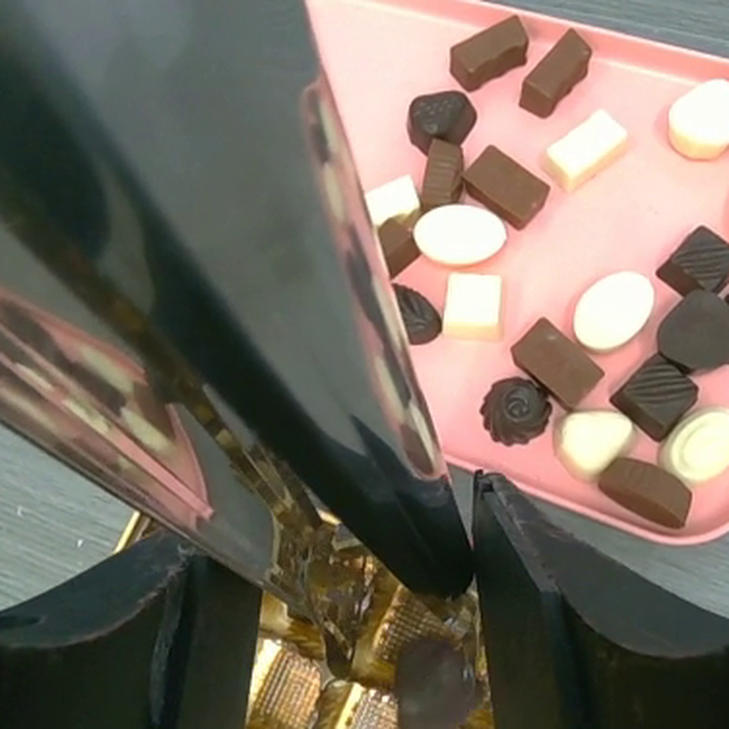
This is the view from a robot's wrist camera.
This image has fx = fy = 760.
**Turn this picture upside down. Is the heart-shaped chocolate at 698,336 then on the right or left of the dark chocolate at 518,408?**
Left

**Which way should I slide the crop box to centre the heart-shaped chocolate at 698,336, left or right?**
Right

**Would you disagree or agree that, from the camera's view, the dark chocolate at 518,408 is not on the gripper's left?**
Agree

